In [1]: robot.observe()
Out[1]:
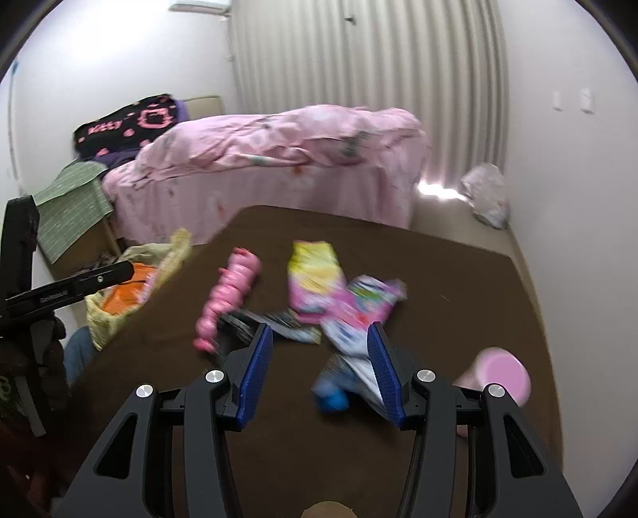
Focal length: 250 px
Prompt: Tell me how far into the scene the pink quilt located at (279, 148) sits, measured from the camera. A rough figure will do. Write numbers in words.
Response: Fifty-three centimetres.

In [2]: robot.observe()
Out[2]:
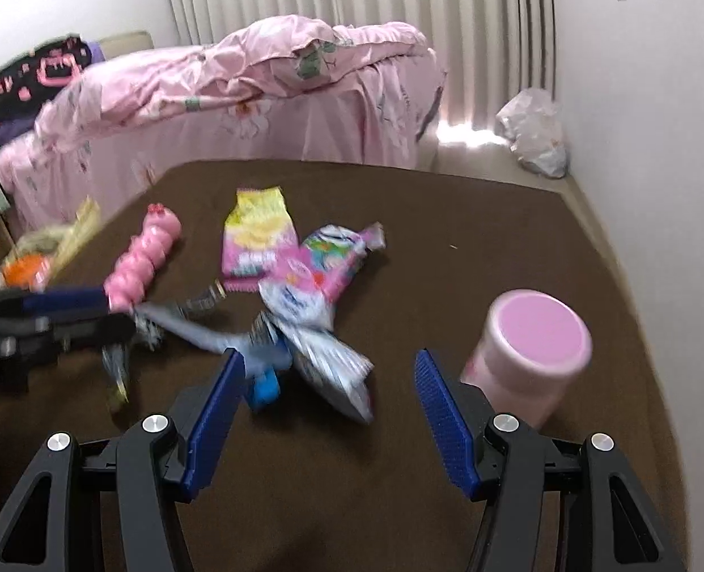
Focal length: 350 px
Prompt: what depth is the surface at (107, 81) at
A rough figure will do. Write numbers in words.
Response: Fifty-one centimetres.

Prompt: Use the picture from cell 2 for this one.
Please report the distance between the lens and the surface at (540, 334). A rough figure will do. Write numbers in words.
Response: Thirteen centimetres.

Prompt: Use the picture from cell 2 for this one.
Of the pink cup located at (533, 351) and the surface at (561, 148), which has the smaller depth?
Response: The pink cup located at (533, 351).

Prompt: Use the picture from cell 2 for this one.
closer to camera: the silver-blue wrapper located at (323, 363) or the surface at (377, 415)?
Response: The silver-blue wrapper located at (323, 363).

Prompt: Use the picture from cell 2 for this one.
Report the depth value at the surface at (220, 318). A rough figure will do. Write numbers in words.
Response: Twenty-three centimetres.

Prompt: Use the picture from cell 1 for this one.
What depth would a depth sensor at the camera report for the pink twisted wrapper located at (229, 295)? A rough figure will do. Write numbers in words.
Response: Twenty-six centimetres.

